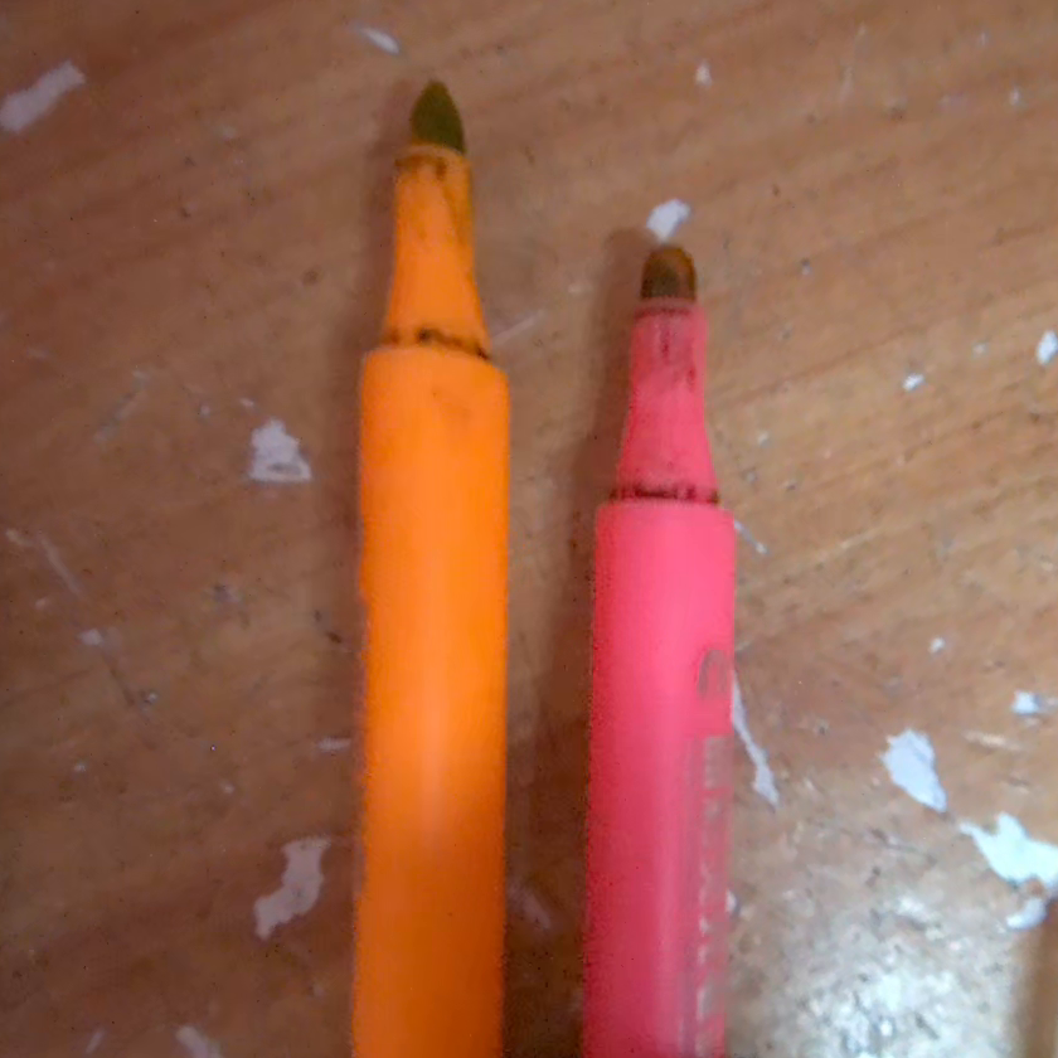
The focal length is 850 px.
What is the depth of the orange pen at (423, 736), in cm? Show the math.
Real span ≈ 1.4 cm
Edge pixels: (363, 736), (507, 738)
Span in the image = √((507 − 363)² + (738 − 736)²) = 144 px
Distance = focal length × real span ÷ span in the image = 850 × 1.4 ÷ 144 = 8.3 cm
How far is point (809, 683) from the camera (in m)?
0.100
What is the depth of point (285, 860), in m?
0.095
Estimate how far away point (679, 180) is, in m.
0.097
